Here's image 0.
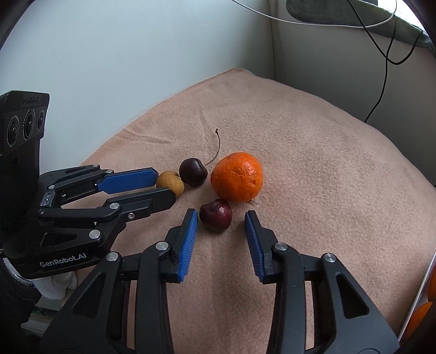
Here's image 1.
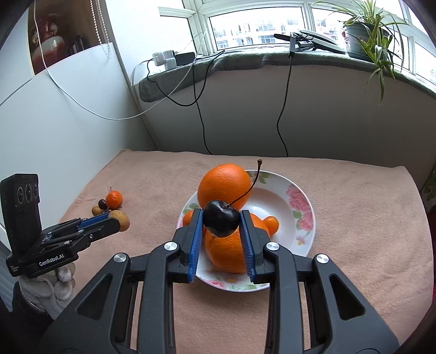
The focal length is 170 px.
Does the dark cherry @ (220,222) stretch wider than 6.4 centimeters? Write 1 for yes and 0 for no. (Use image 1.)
0
